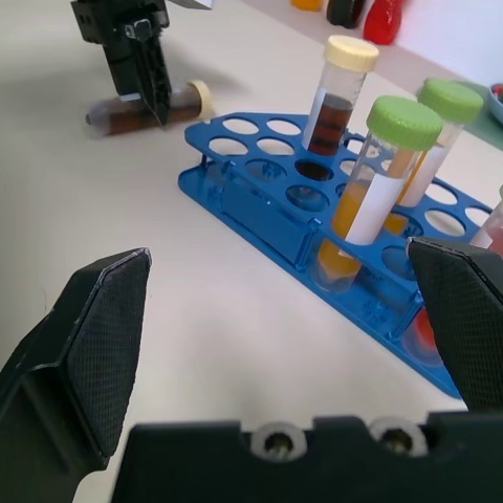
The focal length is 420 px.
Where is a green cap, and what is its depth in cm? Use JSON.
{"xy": [401, 121], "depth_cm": 18.8}
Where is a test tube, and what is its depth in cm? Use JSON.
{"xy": [350, 57], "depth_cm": 25.5}
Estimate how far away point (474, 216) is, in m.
0.334
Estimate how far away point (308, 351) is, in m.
0.230
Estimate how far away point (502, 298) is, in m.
0.068
